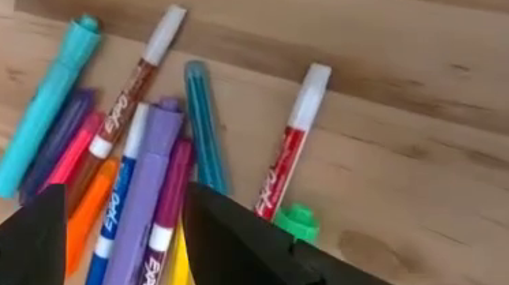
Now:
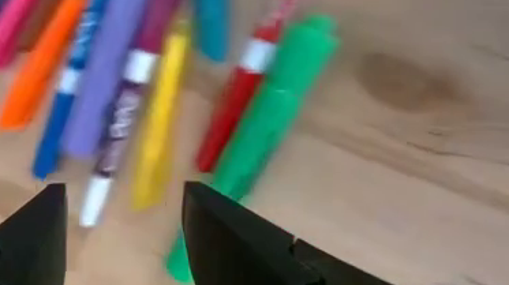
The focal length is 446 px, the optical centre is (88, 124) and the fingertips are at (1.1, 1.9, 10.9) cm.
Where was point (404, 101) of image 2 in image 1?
[380, 270]
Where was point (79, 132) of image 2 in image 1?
out of view
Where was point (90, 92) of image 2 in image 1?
[121, 257]
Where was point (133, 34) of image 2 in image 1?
[152, 213]
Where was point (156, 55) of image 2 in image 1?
[172, 228]
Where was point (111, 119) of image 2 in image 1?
[142, 279]
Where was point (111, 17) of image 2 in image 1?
[132, 198]
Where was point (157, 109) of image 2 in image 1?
[177, 271]
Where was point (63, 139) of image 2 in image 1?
out of view
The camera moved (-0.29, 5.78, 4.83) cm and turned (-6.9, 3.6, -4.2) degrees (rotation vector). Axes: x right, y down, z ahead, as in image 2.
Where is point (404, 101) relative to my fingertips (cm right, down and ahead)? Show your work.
In image 1: (380, 270)
Lens distortion: small
Corrected for the turn = (380, 270) rotated by (6.9, -3.6, 4.2) degrees = (324, 227)
Parallax in y = 227 - 101 = 126 px
Pixels from centre = 227 - 124 = 103 px
Depth = (focal length × move down - pixels from centre × move ahead) / parallax = (446 × 5.78 - 103 × 4.83) / 126 = (2577.88 - 497.49) / 126 = 2080.39 / 126 = 16.5 cm
Right of the camera = (x - centre x) × depth / focal length = (404 - 88) × 16.5 / 446 = 11.7 cm
Down from the camera = (y - centre y) × depth / focal length = (101 - 124) × 16.5 / 446 = -0.9 cm
Offset = (right, down, depth) - fingertips = (11.7, -0.9, 16.5) - (1.1, 1.9, 10.9) = (10.6, -2.8, 5.6) cm
Is that point where the fingertips would close? no
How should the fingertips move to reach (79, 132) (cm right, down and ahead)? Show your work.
In image 1: out of view, so can't triangulate
Depth ≈ 20.1 cm
Right of the camera = (x - centre x) × depth / focal length = (79 - 88) × 20.1 / 446 = -0.4 cm
Down from the camera = (y - centre y) × depth / focal length = (132 - 124) × 20.1 / 446 = 0.4 cm
Offset = (right, down, depth) - fingertips = (-0.4, 0.4, 20.1) - (1.1, 1.9, 10.9) = (-1.5, -1.5, 9.2) cm
Is that point where the fingertips would close? no
